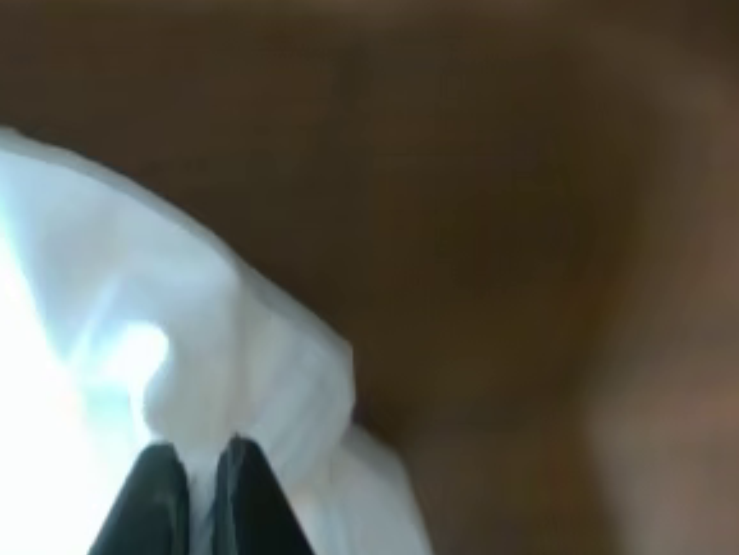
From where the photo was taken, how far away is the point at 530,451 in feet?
0.610

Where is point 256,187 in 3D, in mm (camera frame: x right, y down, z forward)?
(-26, -20, 187)

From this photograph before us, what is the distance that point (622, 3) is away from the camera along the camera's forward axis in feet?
0.547

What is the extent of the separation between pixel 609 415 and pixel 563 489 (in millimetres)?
19

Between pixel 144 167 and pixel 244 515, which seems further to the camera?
pixel 144 167

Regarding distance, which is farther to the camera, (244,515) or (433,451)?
(433,451)

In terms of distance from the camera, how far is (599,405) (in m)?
0.182

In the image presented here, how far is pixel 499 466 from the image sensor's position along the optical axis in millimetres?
188

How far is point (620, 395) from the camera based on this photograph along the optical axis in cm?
18.1

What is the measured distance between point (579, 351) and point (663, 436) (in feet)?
0.073

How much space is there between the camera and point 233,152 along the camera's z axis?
186 millimetres

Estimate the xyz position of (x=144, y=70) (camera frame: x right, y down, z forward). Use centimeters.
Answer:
(-5.3, -4.9, 18.7)

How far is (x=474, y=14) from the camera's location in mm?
172

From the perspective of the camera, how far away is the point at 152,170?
0.624 ft

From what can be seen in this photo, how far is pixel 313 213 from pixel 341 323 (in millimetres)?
25

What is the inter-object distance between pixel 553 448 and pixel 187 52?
11.6 centimetres

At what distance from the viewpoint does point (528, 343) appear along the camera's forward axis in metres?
0.182

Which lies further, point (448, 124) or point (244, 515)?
point (448, 124)

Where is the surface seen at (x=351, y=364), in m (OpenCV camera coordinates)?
(-0.005, 0.019, 0.190)

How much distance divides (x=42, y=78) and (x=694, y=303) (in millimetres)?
152
